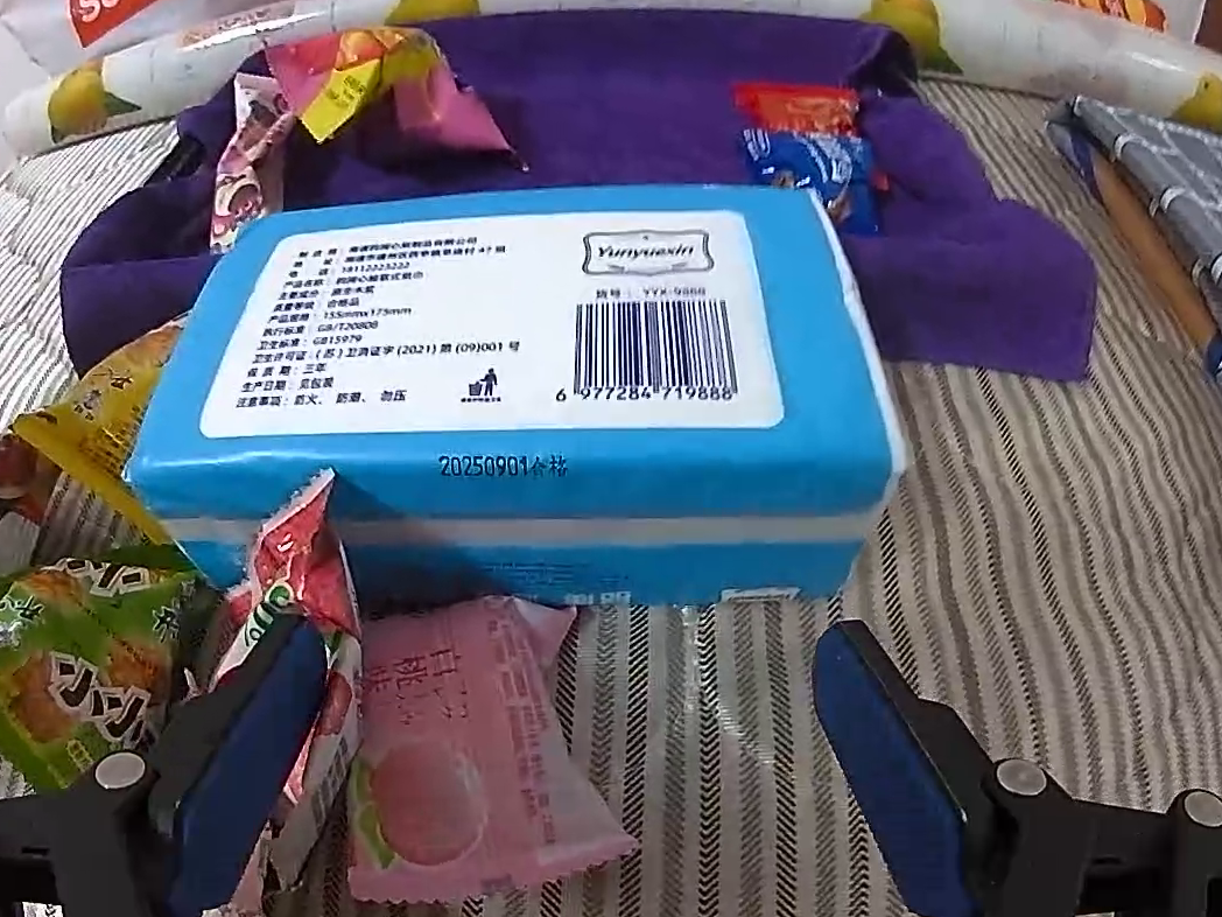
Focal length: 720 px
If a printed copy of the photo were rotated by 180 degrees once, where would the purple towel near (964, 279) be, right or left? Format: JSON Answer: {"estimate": "left"}
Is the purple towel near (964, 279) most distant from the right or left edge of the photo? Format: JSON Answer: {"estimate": "left"}
